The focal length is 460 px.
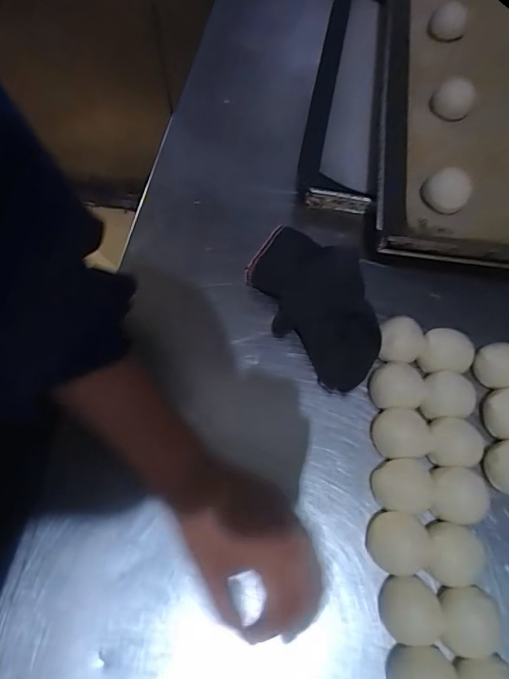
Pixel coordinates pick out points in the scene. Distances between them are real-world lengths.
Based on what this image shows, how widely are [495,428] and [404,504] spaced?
0.310ft

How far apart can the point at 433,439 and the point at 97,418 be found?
0.256 meters

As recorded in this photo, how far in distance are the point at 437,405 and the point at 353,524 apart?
0.115m

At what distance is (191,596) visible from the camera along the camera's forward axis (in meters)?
0.341

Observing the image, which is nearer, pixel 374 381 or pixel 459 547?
pixel 459 547

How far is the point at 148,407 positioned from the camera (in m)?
0.322

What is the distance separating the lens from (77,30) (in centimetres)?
99.3

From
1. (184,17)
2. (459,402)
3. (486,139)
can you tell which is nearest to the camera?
(459,402)

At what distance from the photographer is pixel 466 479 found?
348 millimetres

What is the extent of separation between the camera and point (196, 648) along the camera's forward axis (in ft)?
1.082

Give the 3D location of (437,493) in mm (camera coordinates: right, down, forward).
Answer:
(138, 117, 350)

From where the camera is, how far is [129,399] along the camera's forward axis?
319 mm

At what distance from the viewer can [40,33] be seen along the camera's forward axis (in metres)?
1.048

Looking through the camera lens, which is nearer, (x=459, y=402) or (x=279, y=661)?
(x=279, y=661)

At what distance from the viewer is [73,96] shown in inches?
47.25

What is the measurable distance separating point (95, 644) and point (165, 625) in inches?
2.00

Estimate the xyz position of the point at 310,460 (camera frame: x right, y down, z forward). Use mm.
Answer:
(46, 99, 378)

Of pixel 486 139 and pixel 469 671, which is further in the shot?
pixel 486 139

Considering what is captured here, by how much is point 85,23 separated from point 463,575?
45.21 inches

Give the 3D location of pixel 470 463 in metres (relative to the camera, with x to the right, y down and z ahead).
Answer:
(0.165, 0.095, 0.353)

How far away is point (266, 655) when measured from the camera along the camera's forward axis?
12.94 inches

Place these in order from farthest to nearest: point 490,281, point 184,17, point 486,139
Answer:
point 184,17
point 486,139
point 490,281

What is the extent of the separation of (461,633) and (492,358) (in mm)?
203
